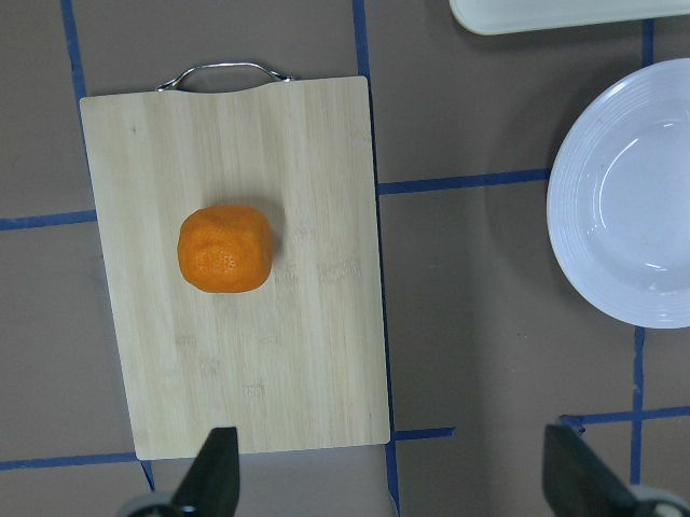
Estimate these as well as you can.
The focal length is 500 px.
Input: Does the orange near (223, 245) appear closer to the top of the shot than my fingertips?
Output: Yes.
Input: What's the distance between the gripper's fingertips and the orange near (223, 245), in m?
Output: 0.250 meters.
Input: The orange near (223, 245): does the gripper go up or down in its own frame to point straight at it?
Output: Up.
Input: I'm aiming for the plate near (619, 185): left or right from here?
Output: Right.
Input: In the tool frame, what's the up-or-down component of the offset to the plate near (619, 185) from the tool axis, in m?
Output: Up 0.093 meters.
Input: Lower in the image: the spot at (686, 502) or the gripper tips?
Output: The spot at (686, 502).
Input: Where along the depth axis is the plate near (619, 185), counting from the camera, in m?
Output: 0.434 meters.
